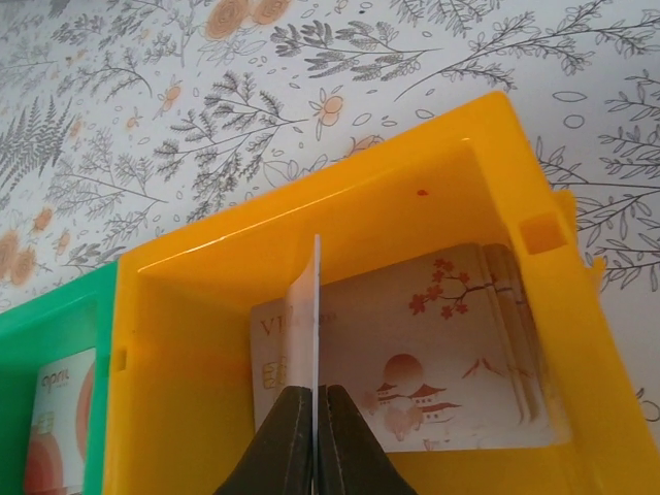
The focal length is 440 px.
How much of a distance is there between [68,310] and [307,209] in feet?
0.327

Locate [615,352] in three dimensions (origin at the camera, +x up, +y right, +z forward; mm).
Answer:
(-17, 46, 73)

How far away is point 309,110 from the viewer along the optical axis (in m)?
0.232

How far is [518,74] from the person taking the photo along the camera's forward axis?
0.597 feet

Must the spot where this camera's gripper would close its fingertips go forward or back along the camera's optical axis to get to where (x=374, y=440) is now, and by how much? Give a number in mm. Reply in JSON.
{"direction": "back", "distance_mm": 27}

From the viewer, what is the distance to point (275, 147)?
0.773 feet

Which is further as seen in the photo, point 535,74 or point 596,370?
point 535,74

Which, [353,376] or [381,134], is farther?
[381,134]

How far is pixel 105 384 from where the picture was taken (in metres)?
0.125

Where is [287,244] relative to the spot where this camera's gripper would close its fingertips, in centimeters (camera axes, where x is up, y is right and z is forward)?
(3.6, -1.0, 3.1)

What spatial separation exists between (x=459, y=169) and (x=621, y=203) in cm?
8.1

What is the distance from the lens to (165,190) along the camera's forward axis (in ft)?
0.887

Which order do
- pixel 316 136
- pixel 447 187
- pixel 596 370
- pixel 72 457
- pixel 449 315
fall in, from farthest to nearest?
pixel 316 136 > pixel 72 457 > pixel 449 315 > pixel 447 187 > pixel 596 370

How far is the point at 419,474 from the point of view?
144 mm

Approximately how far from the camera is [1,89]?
479mm

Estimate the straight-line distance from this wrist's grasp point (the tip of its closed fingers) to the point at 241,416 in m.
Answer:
0.062

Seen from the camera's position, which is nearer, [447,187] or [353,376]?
[447,187]

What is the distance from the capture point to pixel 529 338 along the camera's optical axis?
122 mm

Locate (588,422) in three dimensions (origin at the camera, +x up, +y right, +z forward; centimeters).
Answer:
(-2.8, 4.1, 7.2)

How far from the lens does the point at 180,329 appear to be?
0.444ft

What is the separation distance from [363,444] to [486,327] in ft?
0.241

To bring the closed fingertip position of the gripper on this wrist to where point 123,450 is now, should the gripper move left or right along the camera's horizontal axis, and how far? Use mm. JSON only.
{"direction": "left", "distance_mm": 51}

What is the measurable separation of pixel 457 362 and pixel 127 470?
9.3cm

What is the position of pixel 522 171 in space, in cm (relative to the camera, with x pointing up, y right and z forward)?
(1.5, 3.8, 8.8)

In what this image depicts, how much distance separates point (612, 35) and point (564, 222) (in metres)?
0.130

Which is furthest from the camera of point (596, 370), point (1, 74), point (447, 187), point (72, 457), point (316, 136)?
point (1, 74)

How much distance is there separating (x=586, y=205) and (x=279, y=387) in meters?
0.120
